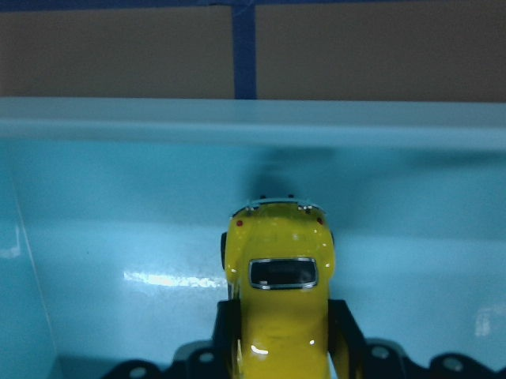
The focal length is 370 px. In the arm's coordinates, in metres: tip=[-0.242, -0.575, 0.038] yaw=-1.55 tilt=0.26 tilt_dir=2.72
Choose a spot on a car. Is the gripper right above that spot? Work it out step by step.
Car: pixel (278, 256)
Going straight down, the gripper lands at: (282, 324)
Error right in the image ≈ -0.001 m
Error up in the image ≈ 0.037 m
Image right, in the arm's axes = (cos(yaw), sin(yaw)) = (cos(-1.55), sin(-1.55)) = (0.021, -1.000)
Image up, in the arm's axes = (-sin(yaw), cos(yaw)) = (1.000, 0.021)
Move = error right × image right + error up × image up = -0.001 × (0.021, -1.000) + 0.037 × (1.000, 0.021) = (0.037, 0.002) m
Target = tip + move = (-0.242, -0.575) + (0.037, 0.002) = (-0.205, -0.573) m
Length of the move = √(0.037² + 0.002²) = 0.037 m
Lined up (within 0.02 m)? 0.037 ≥ 0.02, so no
